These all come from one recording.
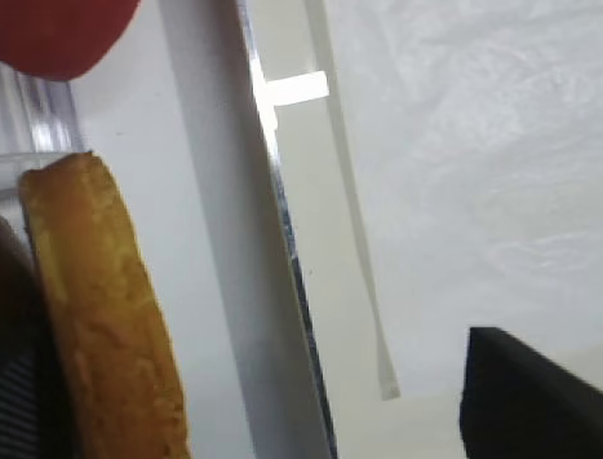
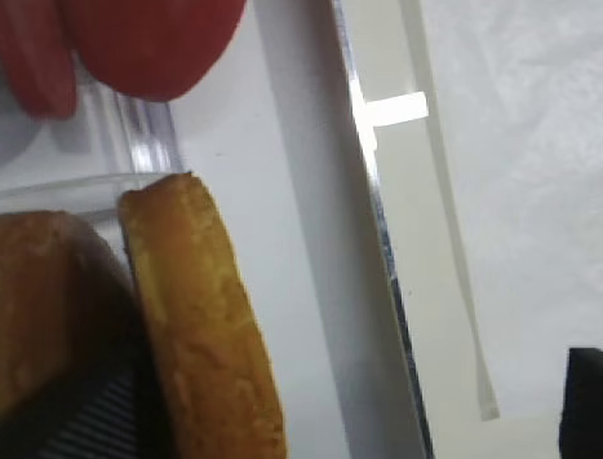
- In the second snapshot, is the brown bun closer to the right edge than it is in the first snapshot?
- yes
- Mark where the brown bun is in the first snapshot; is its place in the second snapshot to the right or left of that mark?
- right
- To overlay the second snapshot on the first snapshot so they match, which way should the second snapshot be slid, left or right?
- left
